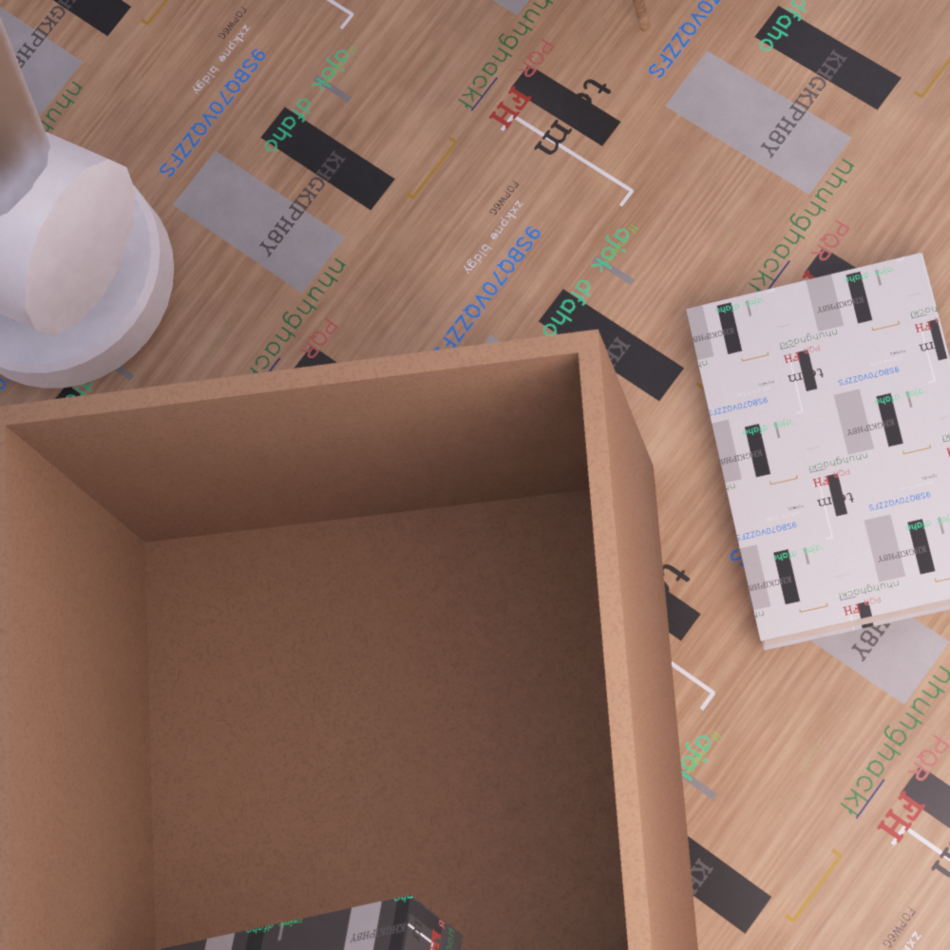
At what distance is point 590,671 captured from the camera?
1.331 meters

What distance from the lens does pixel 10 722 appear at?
115.6cm

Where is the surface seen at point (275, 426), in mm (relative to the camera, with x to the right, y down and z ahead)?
(-98, -24, 1223)

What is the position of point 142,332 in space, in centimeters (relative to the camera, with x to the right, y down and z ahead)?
(-19.1, -8.2, 142.4)

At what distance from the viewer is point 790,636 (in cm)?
131.0

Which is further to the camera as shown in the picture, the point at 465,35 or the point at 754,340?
the point at 465,35

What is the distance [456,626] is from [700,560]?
13.7 centimetres

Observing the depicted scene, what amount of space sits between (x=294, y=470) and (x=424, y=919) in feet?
0.878

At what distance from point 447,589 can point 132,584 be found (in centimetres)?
17.4

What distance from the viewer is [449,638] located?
4.430 feet

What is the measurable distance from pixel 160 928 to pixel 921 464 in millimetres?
476

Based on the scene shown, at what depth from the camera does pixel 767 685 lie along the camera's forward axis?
1314 millimetres

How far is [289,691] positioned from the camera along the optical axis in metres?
1.359

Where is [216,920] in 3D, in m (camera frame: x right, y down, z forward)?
(-0.139, 0.239, 1.330)

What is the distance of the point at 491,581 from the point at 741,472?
0.149 metres

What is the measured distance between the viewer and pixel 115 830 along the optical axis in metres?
1.288

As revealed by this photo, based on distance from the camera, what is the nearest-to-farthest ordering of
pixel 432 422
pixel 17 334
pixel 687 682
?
pixel 432 422 → pixel 687 682 → pixel 17 334

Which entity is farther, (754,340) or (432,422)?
(754,340)

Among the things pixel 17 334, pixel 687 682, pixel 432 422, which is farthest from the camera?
pixel 17 334

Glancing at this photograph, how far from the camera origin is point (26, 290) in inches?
51.36

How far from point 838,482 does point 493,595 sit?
0.644ft

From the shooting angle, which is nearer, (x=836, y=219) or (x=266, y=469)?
(x=266, y=469)

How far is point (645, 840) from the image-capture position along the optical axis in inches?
43.06
